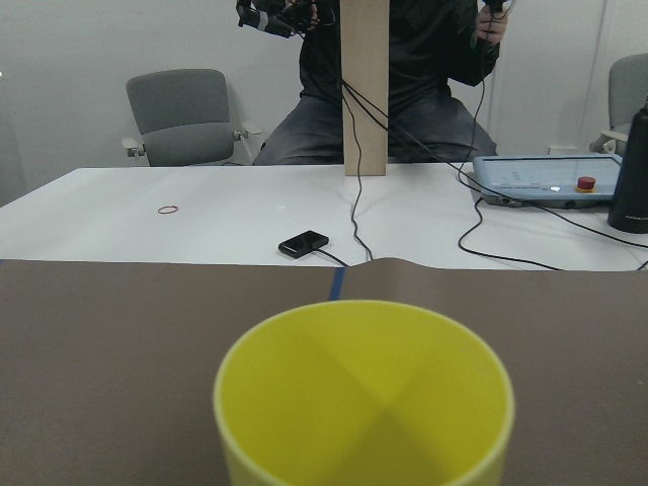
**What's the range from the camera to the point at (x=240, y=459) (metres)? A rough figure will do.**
0.1 m

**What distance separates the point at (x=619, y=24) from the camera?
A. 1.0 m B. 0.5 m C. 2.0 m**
C. 2.0 m

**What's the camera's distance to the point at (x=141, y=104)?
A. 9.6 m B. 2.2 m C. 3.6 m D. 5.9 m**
B. 2.2 m

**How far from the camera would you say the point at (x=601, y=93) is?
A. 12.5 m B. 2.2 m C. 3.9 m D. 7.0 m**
B. 2.2 m

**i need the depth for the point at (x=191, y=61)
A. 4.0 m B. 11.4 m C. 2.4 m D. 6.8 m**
C. 2.4 m

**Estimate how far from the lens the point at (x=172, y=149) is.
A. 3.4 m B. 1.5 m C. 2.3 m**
C. 2.3 m

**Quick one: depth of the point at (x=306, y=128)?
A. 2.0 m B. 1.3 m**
B. 1.3 m

